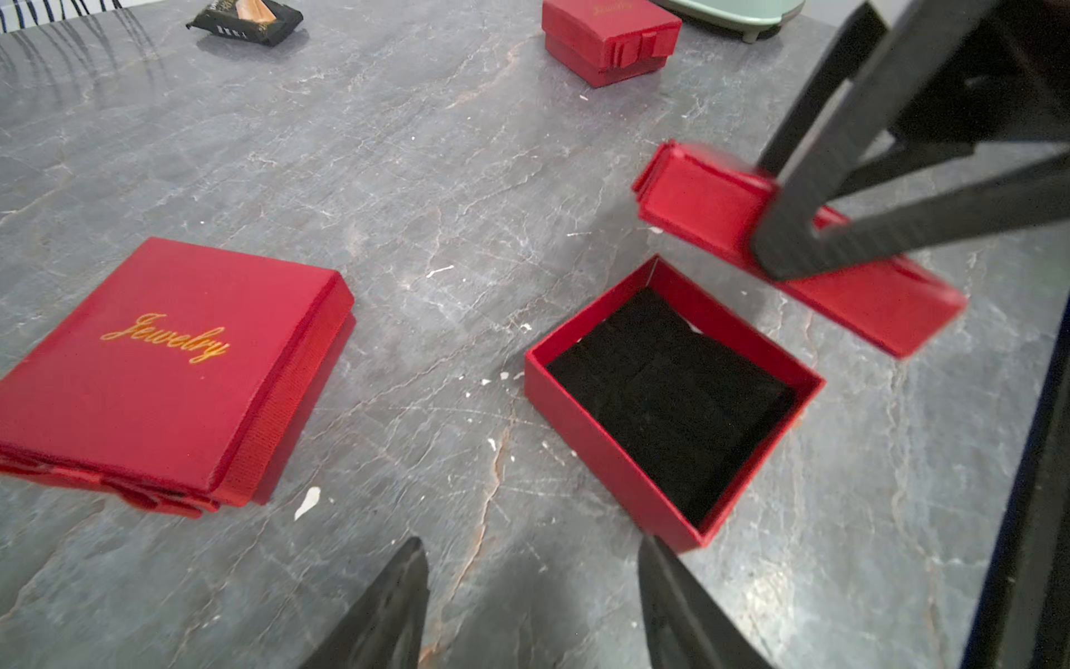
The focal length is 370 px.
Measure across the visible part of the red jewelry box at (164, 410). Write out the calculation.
Actual size ≈ 9.9 cm
Edge pixels: (147, 509), (195, 246)
Apparent size = √((195 - 147)² + (509 - 246)²) = 267 px
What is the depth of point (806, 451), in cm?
16.0
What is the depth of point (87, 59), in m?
0.30
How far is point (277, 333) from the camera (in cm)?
13.7
